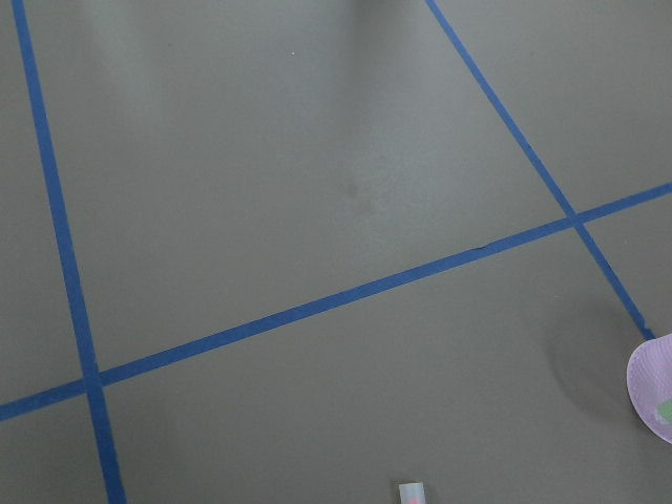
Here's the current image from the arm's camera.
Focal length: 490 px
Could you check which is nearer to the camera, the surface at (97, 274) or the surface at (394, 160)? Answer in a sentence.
Pretty sure it's the surface at (97, 274).
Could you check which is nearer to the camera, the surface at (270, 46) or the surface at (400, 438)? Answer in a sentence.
Pretty sure it's the surface at (400, 438).
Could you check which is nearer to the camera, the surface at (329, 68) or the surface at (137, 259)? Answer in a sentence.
Pretty sure it's the surface at (137, 259).
